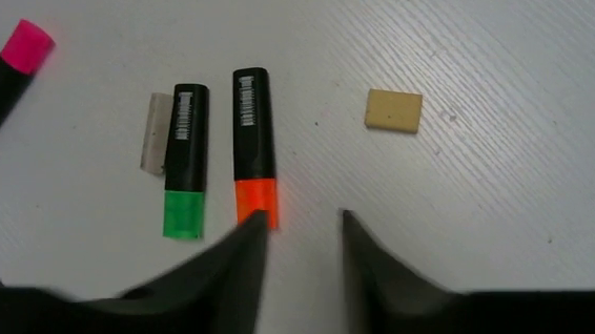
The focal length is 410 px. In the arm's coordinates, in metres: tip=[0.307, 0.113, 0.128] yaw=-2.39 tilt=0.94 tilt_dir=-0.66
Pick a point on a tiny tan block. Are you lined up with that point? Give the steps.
Tiny tan block: pixel (392, 110)
Where the gripper would land if lowered vertically: (350, 206)
Error right in the image ≈ 0.028 m
Error up in the image ≈ 0.059 m
Image right, in the arm's axes = (cos(yaw), sin(yaw)) = (cos(-2.39), sin(-2.39)) = (-0.731, -0.683)
Image up, in the arm's axes = (-sin(yaw), cos(yaw)) = (0.683, -0.731)
Move = error right × image right + error up × image up = 0.028 × (-0.731, -0.683) + 0.059 × (0.683, -0.731) = (0.020, -0.062) m
Target = tip + move = (0.307, 0.113) + (0.020, -0.062) = (0.327, 0.051) m
Distance to move = √(0.020² + (-0.062)²) = 0.065 m
Lined up (within 0.02 m)? 0.065 ≥ 0.02, so no
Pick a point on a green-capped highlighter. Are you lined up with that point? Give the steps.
Green-capped highlighter: pixel (187, 139)
Where the gripper would land if lowered vertically: (350, 206)
Error right in the image ≈ -0.107 m
Error up in the image ≈ 0.044 m
Image right, in the arm's axes = (cos(yaw), sin(yaw)) = (cos(-2.39), sin(-2.39)) = (-0.731, -0.683)
Image up, in the arm's axes = (-sin(yaw), cos(yaw)) = (0.683, -0.731)
Move = error right × image right + error up × image up = -0.107 × (-0.731, -0.683) + 0.044 × (0.683, -0.731) = (0.108, 0.041) m
Target = tip + move = (0.307, 0.113) + (0.108, 0.041) = (0.415, 0.154) m
Distance to move = √(0.108² + 0.041²) = 0.116 m
Lined up (within 0.02 m)? 0.116 ≥ 0.02, so no
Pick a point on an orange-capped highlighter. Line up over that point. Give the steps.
Orange-capped highlighter: pixel (252, 112)
Where the gripper would land if lowered vertically: (350, 206)
Error right in the image ≈ -0.061 m
Error up in the image ≈ 0.059 m
Image right, in the arm's axes = (cos(yaw), sin(yaw)) = (cos(-2.39), sin(-2.39)) = (-0.731, -0.683)
Image up, in the arm's axes = (-sin(yaw), cos(yaw)) = (0.683, -0.731)
Move = error right × image right + error up × image up = -0.061 × (-0.731, -0.683) + 0.059 × (0.683, -0.731) = (0.085, -0.001) m
Target = tip + move = (0.307, 0.113) + (0.085, -0.001) = (0.392, 0.112) m
Distance to move = √(0.085² + (-0.001)²) = 0.085 m
Lined up to begin with (within 0.02 m)? 0.085 ≥ 0.02, so no
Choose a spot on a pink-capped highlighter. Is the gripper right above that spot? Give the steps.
Pink-capped highlighter: pixel (21, 58)
Where the gripper would land if lowered vertically: (350, 206)
Error right in the image ≈ -0.246 m
Error up in the image ≈ 0.107 m
Image right, in the arm's axes = (cos(yaw), sin(yaw)) = (cos(-2.39), sin(-2.39)) = (-0.731, -0.683)
Image up, in the arm's axes = (-sin(yaw), cos(yaw)) = (0.683, -0.731)
Move = error right × image right + error up × image up = -0.246 × (-0.731, -0.683) + 0.107 × (0.683, -0.731) = (0.253, 0.090) m
Target = tip + move = (0.307, 0.113) + (0.253, 0.090) = (0.560, 0.203) m
Distance to move = √(0.253² + 0.090²) = 0.269 m
Lined up (within 0.02 m)? 0.269 ≥ 0.02, so no
